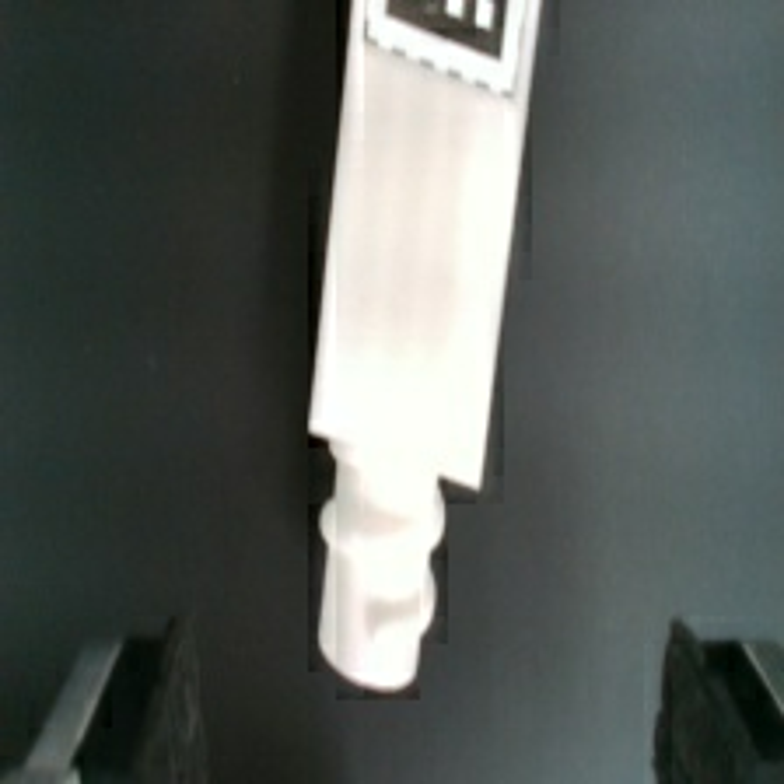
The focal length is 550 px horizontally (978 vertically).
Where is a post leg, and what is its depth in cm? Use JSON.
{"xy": [421, 281], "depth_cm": 9.7}
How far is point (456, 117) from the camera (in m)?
0.095
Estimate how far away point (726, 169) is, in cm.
12.7
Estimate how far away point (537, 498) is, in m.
0.130
